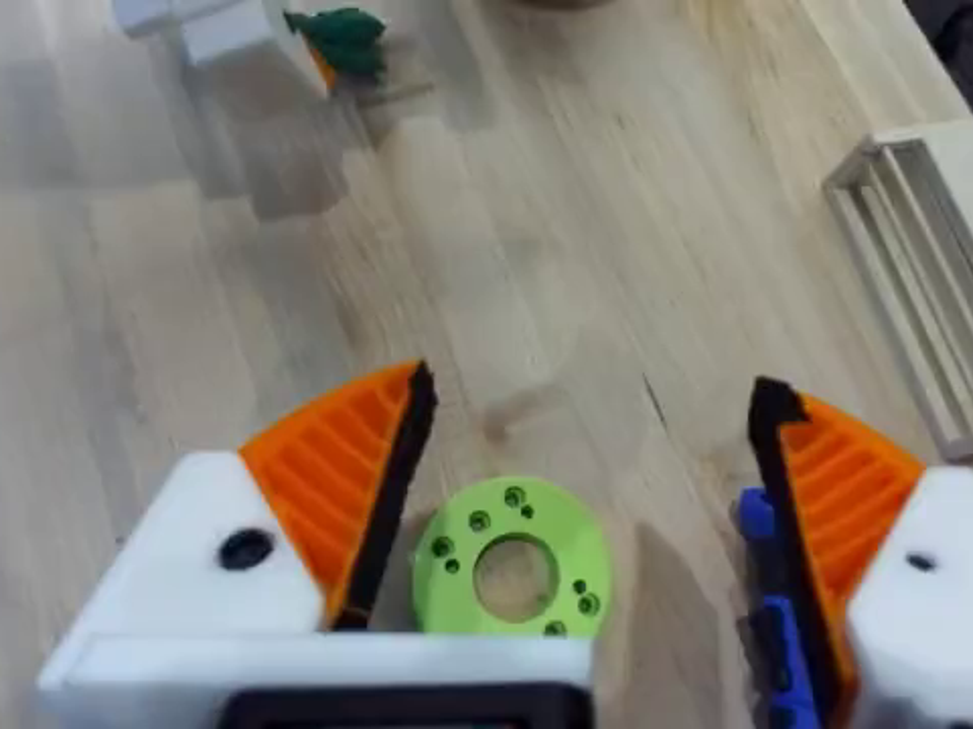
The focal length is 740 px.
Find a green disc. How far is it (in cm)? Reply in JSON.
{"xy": [513, 507], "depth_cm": 34.1}
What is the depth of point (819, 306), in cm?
43.3
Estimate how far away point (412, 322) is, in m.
0.373
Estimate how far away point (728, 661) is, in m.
0.350
